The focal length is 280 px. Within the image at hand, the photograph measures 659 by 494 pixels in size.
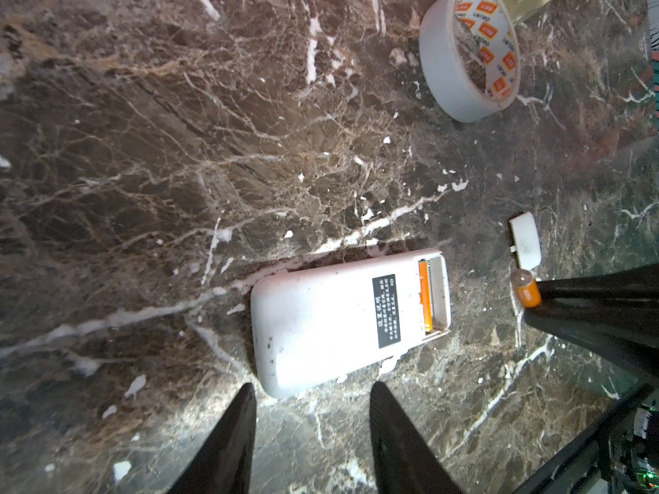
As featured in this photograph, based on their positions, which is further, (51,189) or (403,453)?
(51,189)

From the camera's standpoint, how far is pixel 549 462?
289 millimetres

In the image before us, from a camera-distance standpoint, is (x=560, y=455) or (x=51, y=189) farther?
(x=560, y=455)

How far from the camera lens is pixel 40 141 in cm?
9.7

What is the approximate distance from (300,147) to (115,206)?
0.306ft

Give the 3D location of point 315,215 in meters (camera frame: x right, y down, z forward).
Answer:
(-0.009, -0.017, 0.160)

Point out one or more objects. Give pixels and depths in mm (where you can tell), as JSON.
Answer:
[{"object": "white tape roll", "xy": [468, 64]}, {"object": "small white battery cover", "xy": [525, 242], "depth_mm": 268}]

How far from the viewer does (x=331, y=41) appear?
0.17 metres

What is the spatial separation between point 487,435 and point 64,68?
1.126 feet

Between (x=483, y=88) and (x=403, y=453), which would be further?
(x=483, y=88)

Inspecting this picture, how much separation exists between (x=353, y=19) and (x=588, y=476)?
48.1cm

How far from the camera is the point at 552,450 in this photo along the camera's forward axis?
0.961 feet

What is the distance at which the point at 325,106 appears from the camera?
16.5 centimetres

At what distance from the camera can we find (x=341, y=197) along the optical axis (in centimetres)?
17.0

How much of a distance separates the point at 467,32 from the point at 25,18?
28.9 cm

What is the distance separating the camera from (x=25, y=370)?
9.5 cm

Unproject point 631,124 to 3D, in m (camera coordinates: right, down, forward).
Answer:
(0.452, -0.173, 0.445)

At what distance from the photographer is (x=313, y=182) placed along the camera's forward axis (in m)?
0.16
